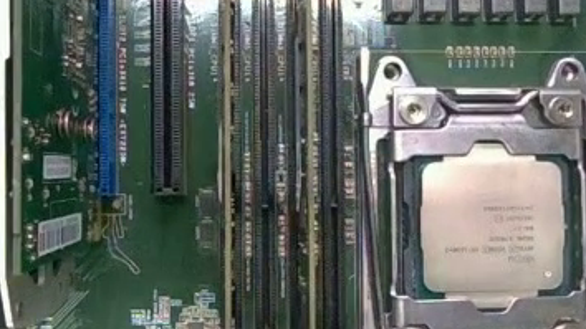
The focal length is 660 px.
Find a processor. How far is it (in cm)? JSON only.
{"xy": [494, 227], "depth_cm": 19.5}
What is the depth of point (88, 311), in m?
0.196
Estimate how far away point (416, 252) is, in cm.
19.7
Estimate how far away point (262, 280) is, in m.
0.196
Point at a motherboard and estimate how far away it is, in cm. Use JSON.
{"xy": [171, 303], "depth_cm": 19.7}
